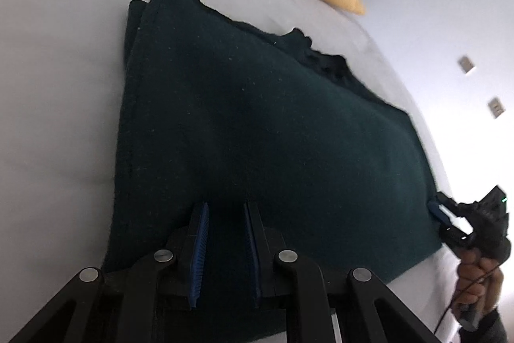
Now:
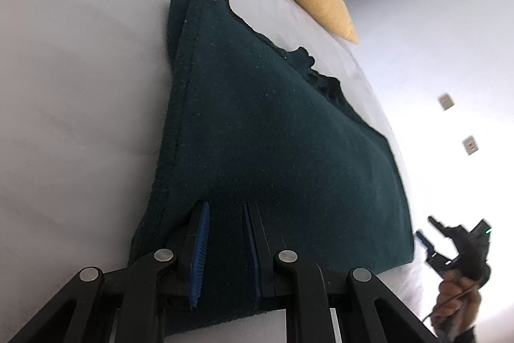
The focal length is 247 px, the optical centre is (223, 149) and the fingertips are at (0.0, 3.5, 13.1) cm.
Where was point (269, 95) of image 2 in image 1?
[247, 90]
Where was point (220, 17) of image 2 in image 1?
[182, 15]
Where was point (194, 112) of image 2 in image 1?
[147, 130]
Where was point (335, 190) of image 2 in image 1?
[339, 188]
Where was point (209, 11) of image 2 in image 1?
[167, 11]
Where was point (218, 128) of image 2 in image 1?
[179, 141]
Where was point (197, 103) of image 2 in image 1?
[150, 118]
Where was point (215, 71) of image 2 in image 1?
[174, 78]
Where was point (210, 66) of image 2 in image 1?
[167, 74]
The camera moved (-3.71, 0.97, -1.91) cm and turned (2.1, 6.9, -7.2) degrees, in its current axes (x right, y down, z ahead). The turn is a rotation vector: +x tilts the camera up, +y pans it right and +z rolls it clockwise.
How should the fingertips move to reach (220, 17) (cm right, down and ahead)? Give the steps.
Same point in image 1: (182, 15)
Lens distortion: noticeable, but triangulation still works here
With the camera's turn undone = (182, 15) rotated by (-2.1, -6.9, 7.2) degrees = (169, 18)
Parallax in x = 169 - 220 = -51 px
Pixels from centre = 169 - 223 = -54 px
Depth = (focal length × move right - pixels from centre × move ahead) / parallax = (247 × (-3.71) - (-54) × (-1.91)) / (-51) = (-916.37 - 103.14) / (-51) = -1019.51 / (-51) = 20.0 cm
Right of the camera ≈ -0.3 cm
Down from the camera ≈ -11.9 cm
From the fingertips = (right, down, depth) - fingertips = (-0.3, -11.9, 20.0) - (0.0, 3.5, 13.1) = (-0.3, -15.4, 6.9) cm
If I closed now, would that point be between the fingertips? no
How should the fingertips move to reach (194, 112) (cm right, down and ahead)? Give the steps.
Same point in image 1: (147, 130)
Lens distortion: small
With the camera's turn undone = (147, 130) rotated by (-2.1, -6.9, 7.2) degrees = (116, 127)
Parallax in x = 116 - 194 = -78 px
Pixels from centre = 116 - 223 = -107 px
Depth = (focal length × move right - pixels from centre × move ahead) / parallax = (247 × (-3.71) - (-107) × (-1.91)) / (-78) = (-916.37 - 204.37) / (-78) = -1120.74 / (-78) = 14.4 cm
Right of the camera = (x - centre x) × depth / focal length = (194 - 223) × 14.4 / 247 = -1.7 cm
Down from the camera = (y - centre y) × depth / focal length = (112 - 149) × 14.4 / 247 = -2.2 cm
From the fingertips = (right, down, depth) - fingertips = (-1.7, -2.2, 14.4) - (0.0, 3.5, 13.1) = (-1.7, -5.7, 1.3) cm
If I closed now, would that point be between the fingertips? no
